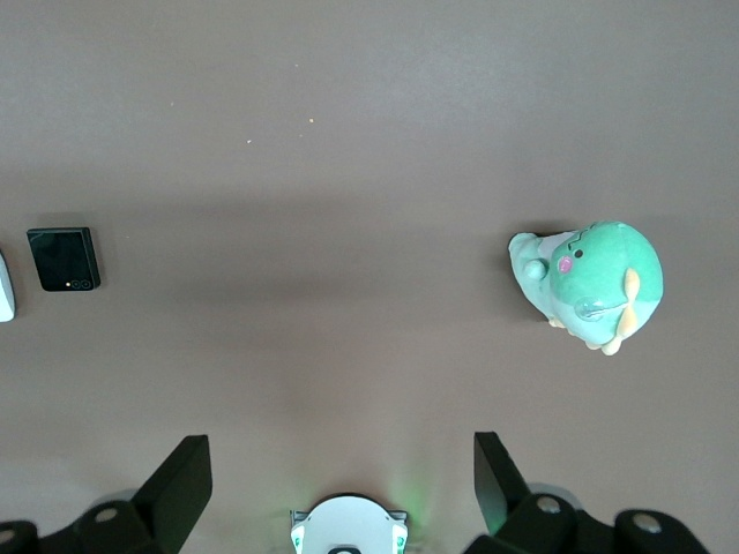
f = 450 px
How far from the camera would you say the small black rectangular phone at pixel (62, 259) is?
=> 22.5 in
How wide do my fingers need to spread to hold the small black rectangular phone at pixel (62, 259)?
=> 3.0 in
